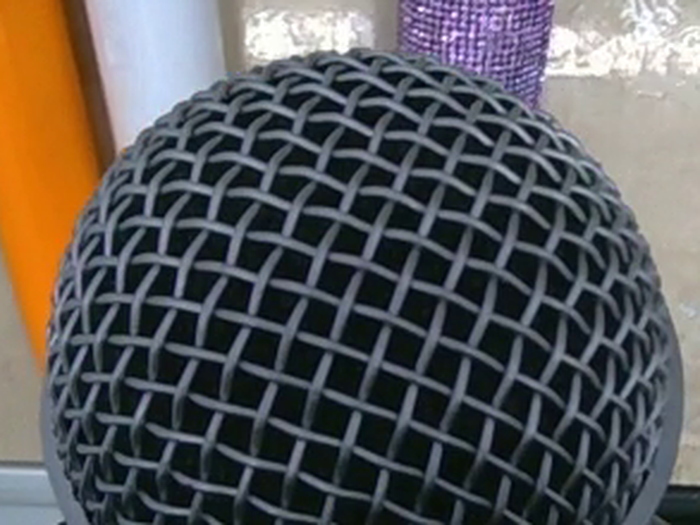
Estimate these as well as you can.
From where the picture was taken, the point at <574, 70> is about 303 mm away.
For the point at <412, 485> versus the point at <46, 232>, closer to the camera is the point at <412, 485>.
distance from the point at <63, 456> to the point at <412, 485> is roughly 30 mm
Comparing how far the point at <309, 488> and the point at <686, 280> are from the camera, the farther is the point at <686, 280>.
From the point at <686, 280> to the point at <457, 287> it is 278 mm.
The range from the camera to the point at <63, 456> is 88 mm.
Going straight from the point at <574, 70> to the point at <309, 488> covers 246 mm.
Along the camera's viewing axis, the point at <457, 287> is 79 mm out.
